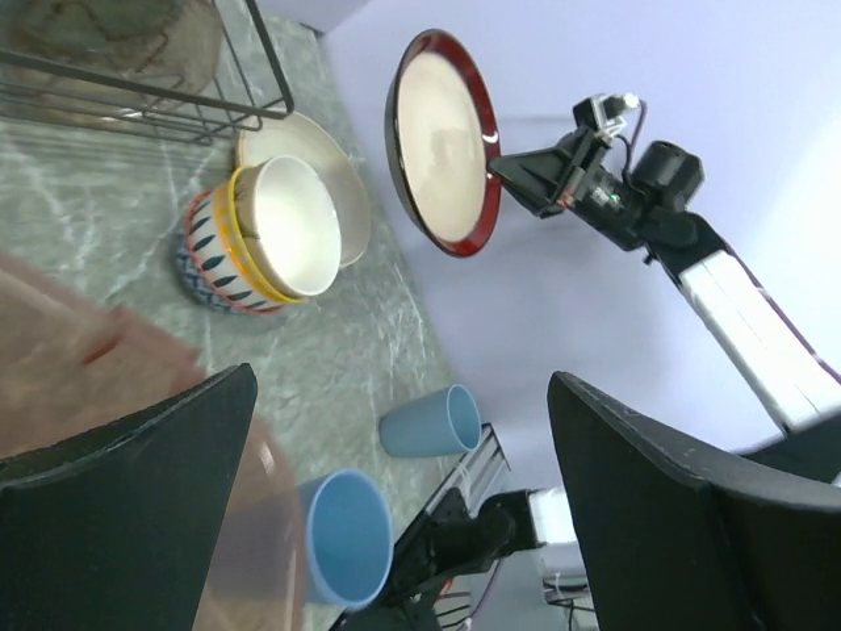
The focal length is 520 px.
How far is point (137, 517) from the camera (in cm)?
9.0
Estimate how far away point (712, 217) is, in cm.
68.0
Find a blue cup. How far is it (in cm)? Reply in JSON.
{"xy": [439, 423], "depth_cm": 57.1}
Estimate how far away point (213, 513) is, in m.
0.123
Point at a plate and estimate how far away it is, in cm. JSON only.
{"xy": [442, 134], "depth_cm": 49.1}
